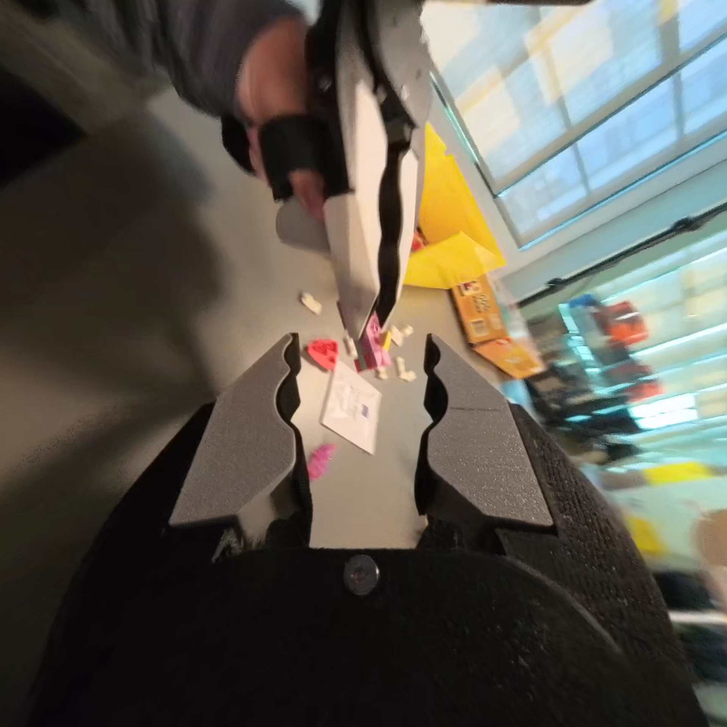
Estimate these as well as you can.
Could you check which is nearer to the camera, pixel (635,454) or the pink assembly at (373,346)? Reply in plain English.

Of the two, pixel (635,454) and the pink assembly at (373,346), the one nearest the camera is the pink assembly at (373,346).

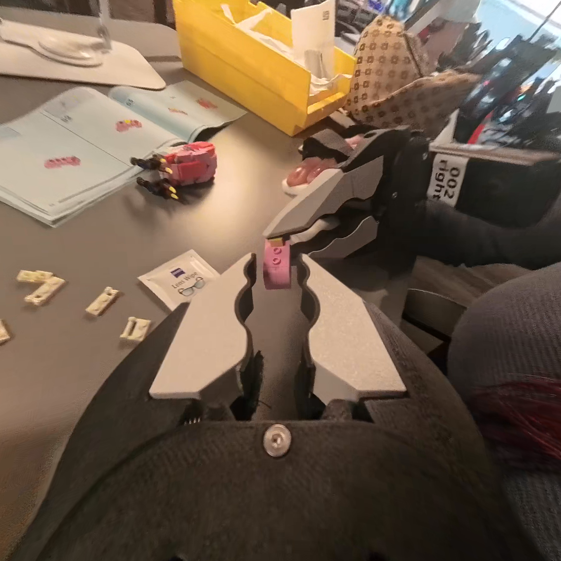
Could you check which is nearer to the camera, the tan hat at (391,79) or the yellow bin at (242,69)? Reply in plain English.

Of the two, the tan hat at (391,79) and the yellow bin at (242,69), the one nearest the camera is the yellow bin.

